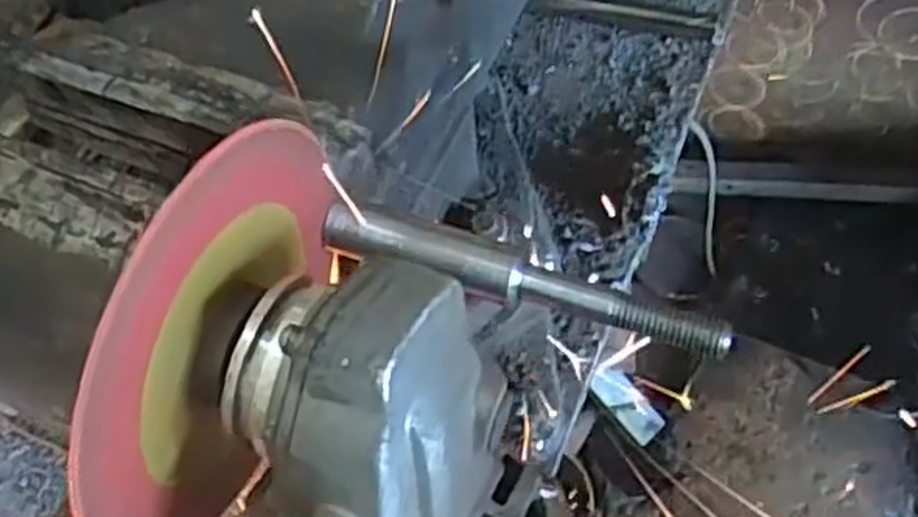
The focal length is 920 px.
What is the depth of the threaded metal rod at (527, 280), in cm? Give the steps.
Endpoints: (326, 218), (732, 341)
Physical span ≈ 10.7 cm
Span in the image = √((732 − 326)² + (341 − 218)²) = 424 px
Distance = focal length × physical span ÷ span in the image = 920 × 10.7 ÷ 424 = 23.2 cm
